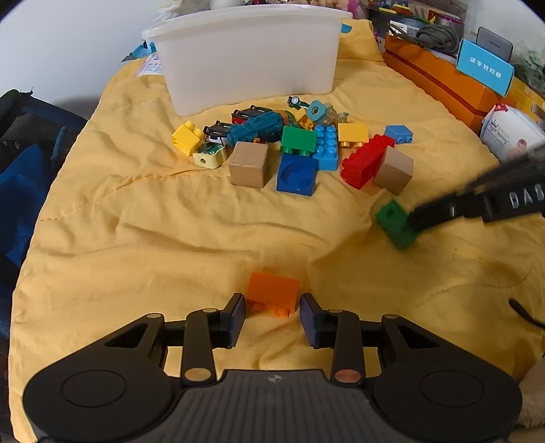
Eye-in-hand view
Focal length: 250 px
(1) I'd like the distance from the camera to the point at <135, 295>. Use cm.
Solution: I'd say 15.6 cm.
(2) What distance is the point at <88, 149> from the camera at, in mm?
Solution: 252 mm from the camera.
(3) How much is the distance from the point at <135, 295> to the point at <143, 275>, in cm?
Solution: That's roughly 1.6 cm.
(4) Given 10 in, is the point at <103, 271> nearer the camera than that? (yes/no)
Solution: Yes
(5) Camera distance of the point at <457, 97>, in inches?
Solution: It's about 11.4 in away.
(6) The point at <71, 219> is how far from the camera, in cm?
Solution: It's about 19.4 cm away.
